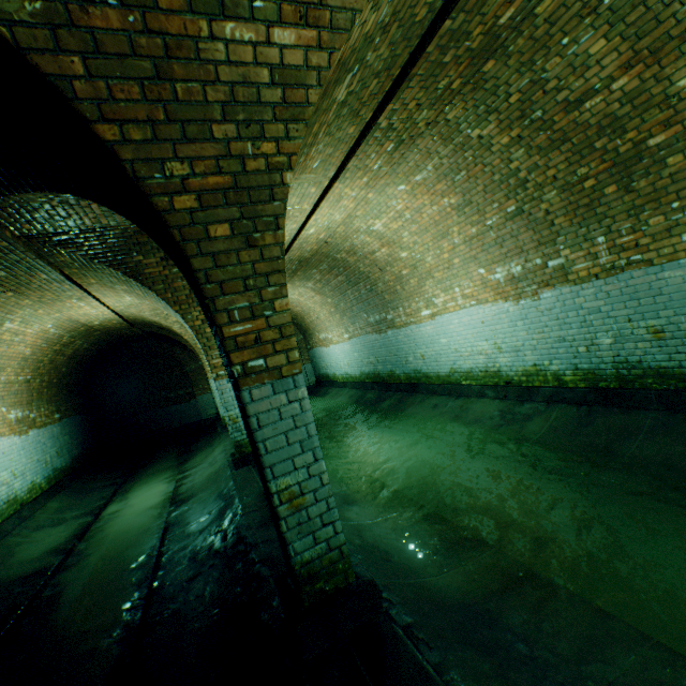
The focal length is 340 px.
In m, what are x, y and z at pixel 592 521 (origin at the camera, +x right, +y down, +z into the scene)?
(2.51, 1.79, 3.45)

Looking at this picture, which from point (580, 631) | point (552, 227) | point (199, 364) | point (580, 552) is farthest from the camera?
point (199, 364)

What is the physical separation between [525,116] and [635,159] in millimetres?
1315

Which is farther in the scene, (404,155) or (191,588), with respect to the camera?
(404,155)

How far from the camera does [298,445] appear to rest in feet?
8.03

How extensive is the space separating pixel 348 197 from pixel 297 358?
429 cm

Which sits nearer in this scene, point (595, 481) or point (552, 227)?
point (595, 481)

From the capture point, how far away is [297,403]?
246cm

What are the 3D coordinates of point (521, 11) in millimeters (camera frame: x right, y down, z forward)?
(1533, -2851, 2947)

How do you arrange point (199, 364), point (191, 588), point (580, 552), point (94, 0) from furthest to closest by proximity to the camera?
point (199, 364) > point (191, 588) > point (580, 552) > point (94, 0)

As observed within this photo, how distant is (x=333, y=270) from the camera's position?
10.2m

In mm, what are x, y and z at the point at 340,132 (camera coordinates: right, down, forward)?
(-31, -2436, 3967)

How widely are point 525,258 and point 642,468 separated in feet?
10.8

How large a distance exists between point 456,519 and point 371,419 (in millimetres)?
5259

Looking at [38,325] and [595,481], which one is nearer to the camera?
[595,481]

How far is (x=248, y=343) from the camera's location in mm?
2350

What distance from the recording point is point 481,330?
6.89 meters

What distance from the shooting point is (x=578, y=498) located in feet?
12.6

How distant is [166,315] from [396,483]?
8386mm

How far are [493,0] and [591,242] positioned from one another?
3210 mm

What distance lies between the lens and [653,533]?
3.10 metres

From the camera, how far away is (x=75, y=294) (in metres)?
6.88

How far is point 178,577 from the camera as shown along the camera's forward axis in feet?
13.9
